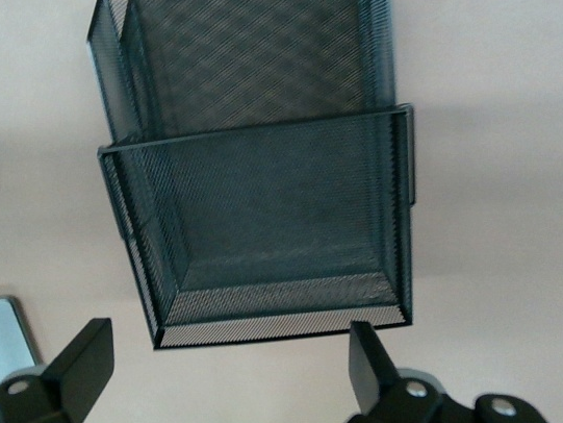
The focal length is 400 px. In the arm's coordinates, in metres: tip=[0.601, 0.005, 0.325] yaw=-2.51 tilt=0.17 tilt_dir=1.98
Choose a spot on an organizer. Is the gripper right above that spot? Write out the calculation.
Organizer: pixel (257, 164)
Going straight down, the gripper lands at: (259, 157)
Offset right in the image: about -0.002 m
Offset up in the image: about -0.008 m
Image right, in the arm's axes = (cos(yaw), sin(yaw)) = (cos(-2.51), sin(-2.51)) = (-0.807, -0.590)
Image up, in the arm's axes = (-sin(yaw), cos(yaw)) = (0.590, -0.807)
Move = offset right * image right + offset up * image up = -0.002 * (-0.807, -0.590) + (-0.008) * (0.590, -0.807) = (-0.003, 0.008) m
Goal = tip + move = (0.601, 0.005) + (-0.003, 0.008) = (0.598, 0.013) m
Distance to move = sqrt((-0.003)^2 + 0.008^2) = 0.009 m
Lined up (within 0.02 m)? 0.009 < 0.02, so yes
